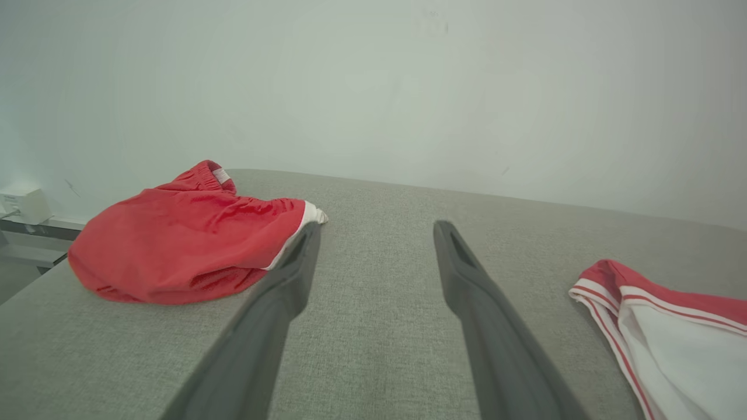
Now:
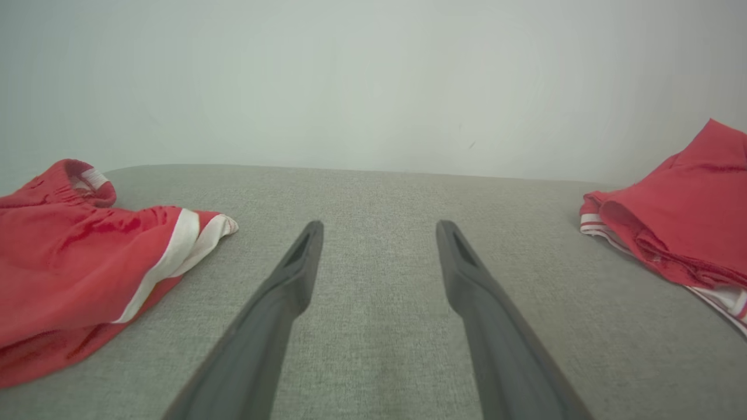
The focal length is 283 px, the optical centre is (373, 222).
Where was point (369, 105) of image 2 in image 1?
[419, 131]
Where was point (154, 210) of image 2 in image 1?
[282, 200]
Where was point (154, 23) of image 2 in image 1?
[255, 57]
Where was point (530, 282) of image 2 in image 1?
[545, 278]
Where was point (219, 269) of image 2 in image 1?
[319, 246]
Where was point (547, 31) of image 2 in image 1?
[579, 77]
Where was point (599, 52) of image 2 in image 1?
[628, 96]
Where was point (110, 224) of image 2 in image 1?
[251, 207]
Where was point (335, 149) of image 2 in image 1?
[386, 166]
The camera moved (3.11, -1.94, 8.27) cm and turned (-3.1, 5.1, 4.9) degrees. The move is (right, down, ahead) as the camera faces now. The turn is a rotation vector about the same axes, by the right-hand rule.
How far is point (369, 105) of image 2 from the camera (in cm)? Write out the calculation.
Match in image 1: (419, 131)
Lens distortion: small
Without the rotation = (419, 131) rotated by (3.1, -5.1, -4.9) degrees = (385, 112)
Shift in x = 385 - 369 = 16 px
Pixels from centre = 385 - 373 = 12 px
Depth = (focal length * move right - pixels from centre * move ahead) / shift = (283 * 3.11 - 12 * 8.27) / 16 = (880.13 - 99.24) / 16 = 780.89 / 16 = 48.8 cm
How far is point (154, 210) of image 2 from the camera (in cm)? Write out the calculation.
Match in image 1: (282, 200)
Lens distortion: small
Without the rotation = (282, 200) rotated by (3.1, -5.1, -4.9) degrees = (250, 193)
Shift in x = 250 - 154 = 96 px
Pixels from centre = 250 - 373 = -123 px
Depth = (focal length * move right - pixels from centre * move ahead) / shift = (283 * 3.11 - (-123) * 8.27) / 96 = (880.13 - (-1017.21)) / 96 = 1897.34 / 96 = 19.8 cm
